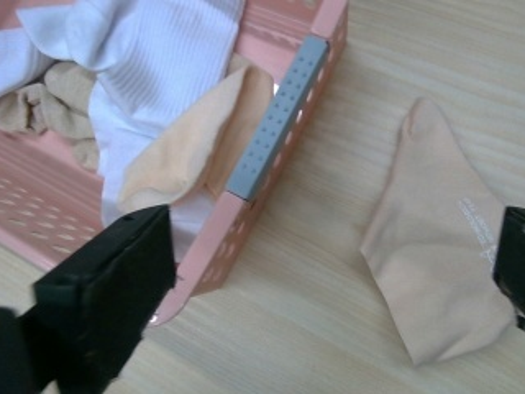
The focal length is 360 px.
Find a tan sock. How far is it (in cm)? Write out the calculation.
Position in the image: (429, 247)
Endpoints: (397, 154), (486, 344)
Apparent span = √((486 - 397)² + (344 - 154)²) = 210 px
Actual span ≈ 12.1 cm
Depth = focal length · actual span / apparent span = 360 · 12.1 / 210 = 20.7 cm
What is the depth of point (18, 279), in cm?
24.5
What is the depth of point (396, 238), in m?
0.216
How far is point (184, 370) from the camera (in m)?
0.218
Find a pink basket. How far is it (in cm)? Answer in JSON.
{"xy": [27, 194], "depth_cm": 22.9}
